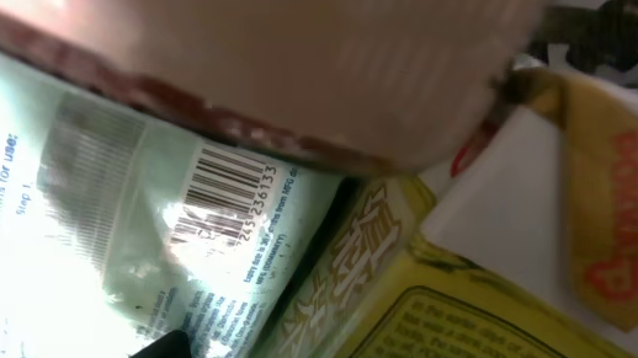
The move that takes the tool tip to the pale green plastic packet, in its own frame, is 38 millimetres to the left, 36 millimetres up and 5 millimetres back.
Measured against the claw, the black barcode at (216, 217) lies left.
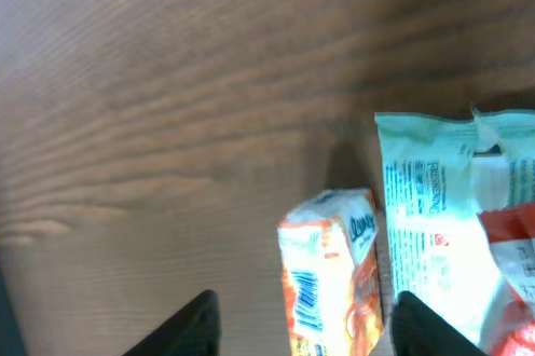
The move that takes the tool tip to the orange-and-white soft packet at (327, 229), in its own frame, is 9 millimetres to the right, 6 millimetres up and 31 millimetres forward.
